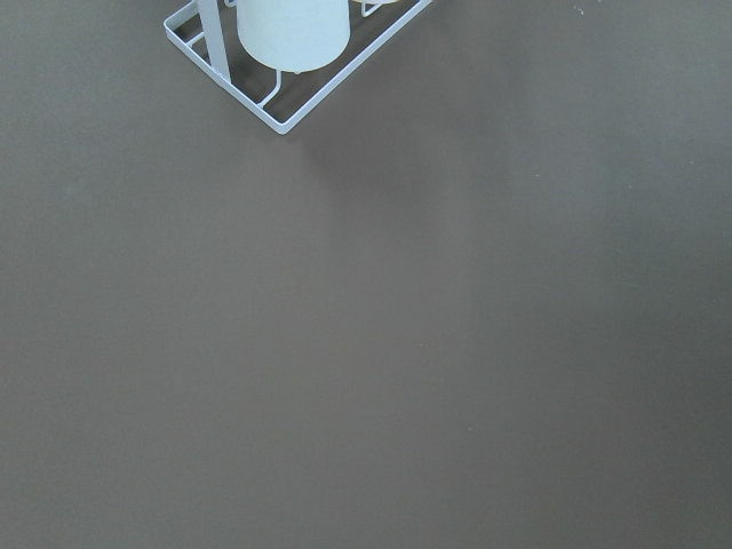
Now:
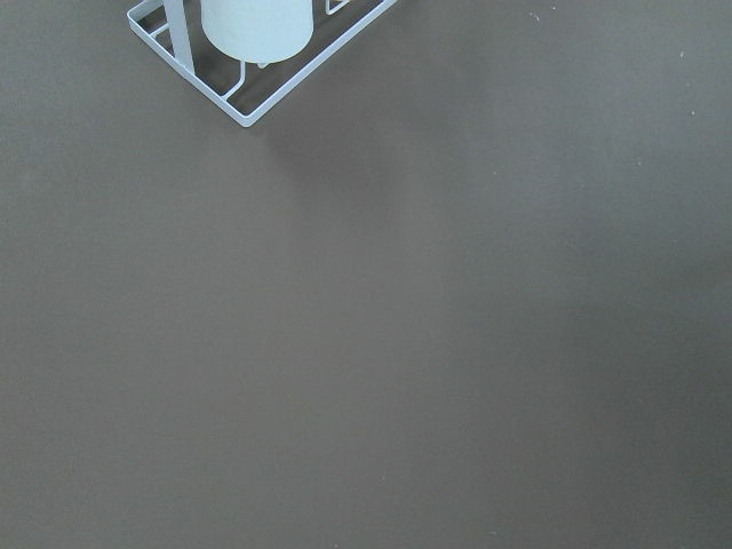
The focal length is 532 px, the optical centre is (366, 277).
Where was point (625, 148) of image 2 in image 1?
[676, 146]
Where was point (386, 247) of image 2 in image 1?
[424, 255]
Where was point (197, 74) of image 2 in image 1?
[233, 83]
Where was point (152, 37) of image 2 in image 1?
[189, 45]
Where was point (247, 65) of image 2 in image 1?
[283, 74]
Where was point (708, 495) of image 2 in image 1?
out of view
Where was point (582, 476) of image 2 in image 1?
[630, 493]
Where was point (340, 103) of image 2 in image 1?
[376, 107]
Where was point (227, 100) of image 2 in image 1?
[262, 107]
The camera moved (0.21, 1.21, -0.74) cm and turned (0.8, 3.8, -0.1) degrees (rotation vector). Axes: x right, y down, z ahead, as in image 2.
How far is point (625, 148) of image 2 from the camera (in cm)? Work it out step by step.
In image 1: (676, 146)
Lens distortion: small
With the camera's turn undone = (676, 146) rotated by (-0.8, -3.8, 0.1) degrees = (630, 159)
Shift in y = 159 - 148 = 11 px
Pixels from centre = 159 - 277 = -118 px
Depth = (focal length × move down - pixels from centre × move ahead) / shift = (532 × 1.21 - (-118) × (-0.74)) / 11 = (643.72 - 87.32) / 11 = 556.4 / 11 = 50.6 cm
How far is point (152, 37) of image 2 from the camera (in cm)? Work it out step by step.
In image 1: (189, 45)
Lens distortion: small
With the camera's turn undone = (189, 45) rotated by (-0.8, -3.8, 0.1) degrees = (150, 48)
Shift in y = 48 - 37 = 11 px
Pixels from centre = 48 - 277 = -229 px
Depth = (focal length × move down - pixels from centre × move ahead) / shift = (532 × 1.21 - (-229) × (-0.74)) / 11 = (643.72 - 169.46) / 11 = 474.26 / 11 = 43.1 cm
